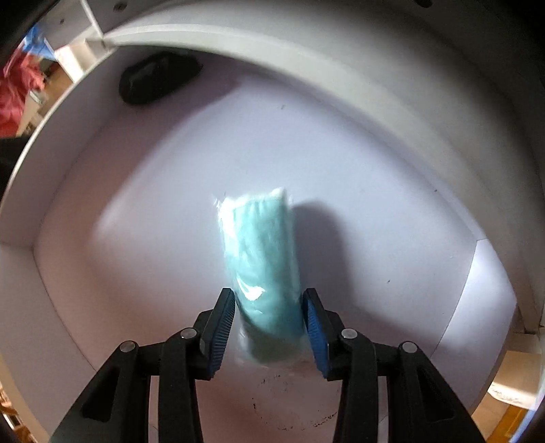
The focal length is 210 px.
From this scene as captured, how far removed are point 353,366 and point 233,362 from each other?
89 mm

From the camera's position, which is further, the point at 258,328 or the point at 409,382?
the point at 258,328

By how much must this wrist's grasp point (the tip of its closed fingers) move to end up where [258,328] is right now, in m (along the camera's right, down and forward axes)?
(-0.006, 0.014, -0.024)

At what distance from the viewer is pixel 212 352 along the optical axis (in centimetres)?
7.0

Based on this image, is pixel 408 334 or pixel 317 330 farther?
pixel 408 334

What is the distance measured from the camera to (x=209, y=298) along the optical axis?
0.126m

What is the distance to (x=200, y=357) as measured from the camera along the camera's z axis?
6.7 centimetres

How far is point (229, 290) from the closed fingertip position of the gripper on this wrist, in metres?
0.029

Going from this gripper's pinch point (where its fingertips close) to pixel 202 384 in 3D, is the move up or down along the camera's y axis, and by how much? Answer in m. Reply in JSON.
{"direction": "down", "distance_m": 0.067}

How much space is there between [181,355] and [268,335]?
0.055 meters

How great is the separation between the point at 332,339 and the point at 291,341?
0.128 ft

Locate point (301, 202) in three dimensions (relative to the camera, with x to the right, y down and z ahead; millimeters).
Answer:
(22, -21, 140)

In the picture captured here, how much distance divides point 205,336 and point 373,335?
11.2 centimetres

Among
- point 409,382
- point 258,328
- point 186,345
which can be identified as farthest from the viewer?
point 258,328

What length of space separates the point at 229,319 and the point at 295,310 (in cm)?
3.5

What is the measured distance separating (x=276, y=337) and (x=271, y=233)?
5.6 centimetres

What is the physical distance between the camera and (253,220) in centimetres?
10.6

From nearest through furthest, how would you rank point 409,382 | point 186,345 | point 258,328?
point 409,382
point 186,345
point 258,328

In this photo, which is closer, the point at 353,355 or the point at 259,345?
the point at 353,355

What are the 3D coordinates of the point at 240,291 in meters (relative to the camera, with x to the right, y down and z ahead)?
(-0.015, 0.031, 0.109)

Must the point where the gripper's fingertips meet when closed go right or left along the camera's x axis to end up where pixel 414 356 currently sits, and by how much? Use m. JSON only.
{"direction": "right", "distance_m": 0.054}

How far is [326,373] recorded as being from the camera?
0.211 ft

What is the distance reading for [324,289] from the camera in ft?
0.420

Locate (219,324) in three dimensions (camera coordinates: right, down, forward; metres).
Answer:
(-0.021, 0.040, 0.085)

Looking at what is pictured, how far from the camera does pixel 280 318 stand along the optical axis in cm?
10.4

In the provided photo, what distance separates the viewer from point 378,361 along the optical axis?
0.205 feet

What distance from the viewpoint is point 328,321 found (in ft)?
0.278
